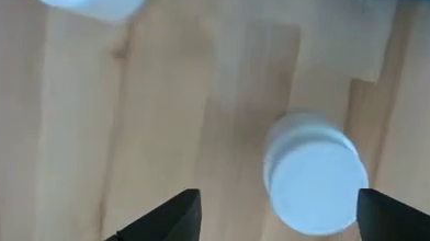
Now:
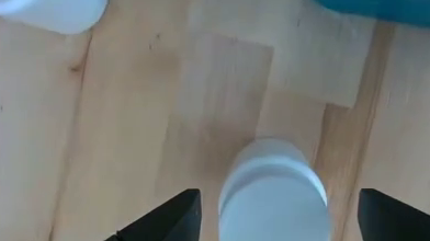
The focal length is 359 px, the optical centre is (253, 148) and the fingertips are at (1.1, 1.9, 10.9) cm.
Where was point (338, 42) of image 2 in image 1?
[362, 20]
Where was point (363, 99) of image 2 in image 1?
[387, 73]
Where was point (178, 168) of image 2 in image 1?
[216, 144]
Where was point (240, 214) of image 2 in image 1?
[286, 177]
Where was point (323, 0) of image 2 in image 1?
out of view
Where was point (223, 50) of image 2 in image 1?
[254, 33]
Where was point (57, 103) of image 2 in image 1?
[103, 87]
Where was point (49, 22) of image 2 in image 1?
[99, 12]
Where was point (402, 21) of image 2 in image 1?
out of view
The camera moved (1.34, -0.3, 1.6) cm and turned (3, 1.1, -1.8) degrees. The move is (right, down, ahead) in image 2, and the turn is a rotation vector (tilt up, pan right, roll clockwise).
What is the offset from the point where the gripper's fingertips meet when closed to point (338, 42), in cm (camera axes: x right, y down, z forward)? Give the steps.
In image 1: (362, 20)
Lens distortion: small
Without the rotation = (362, 20) rotated by (-3, -1.1, 1.8) degrees = (356, 45)
Disparity in x = 356 - 338 = 18 px
Pixels from centre = 356 - 253 = 103 px
Depth = (focal length · move right - pixels from centre · move ahead) / disparity = (359 · 1.34 - 103 · 1.6) / 18 = (481.06 - 164.8) / 18 = 316.26 / 18 = 17.6 cm
Right of the camera = (x - centre x) · depth / focal length = (338 - 253) · 17.6 / 359 = 4.2 cm
Down from the camera = (y - centre y) · depth / focal length = (42 - 148) · 17.6 / 359 = -5.2 cm
Offset = (right, down, depth) - fingertips = (4.2, -5.2, 17.6) - (1.1, 1.9, 10.9) = (3.1, -7.1, 6.7) cm
If I closed now, would that point be between the fingertips? no
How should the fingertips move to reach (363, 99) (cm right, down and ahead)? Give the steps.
In image 1: (387, 73)
Lens distortion: small
Without the rotation = (387, 73) rotated by (-3, -1.1, 1.8) degrees = (380, 97)
Disparity in x = 380 - 363 = 17 px
Pixels from centre = 380 - 253 = 127 px
Depth = (focal length · move right - pixels from centre · move ahead) / disparity = (359 · 1.34 - 127 · 1.6) / 17 = (481.06 - 203.2) / 17 = 277.86 / 17 = 16.3 cm
Right of the camera = (x - centre x) · depth / focal length = (363 - 253) · 16.3 / 359 = 5.0 cm
Down from the camera = (y - centre y) · depth / focal length = (99 - 148) · 16.3 / 359 = -2.2 cm
Offset = (right, down, depth) - fingertips = (5.0, -2.2, 16.3) - (1.1, 1.9, 10.9) = (3.9, -4.1, 5.4) cm
If I closed now, would that point be between the fingertips? no
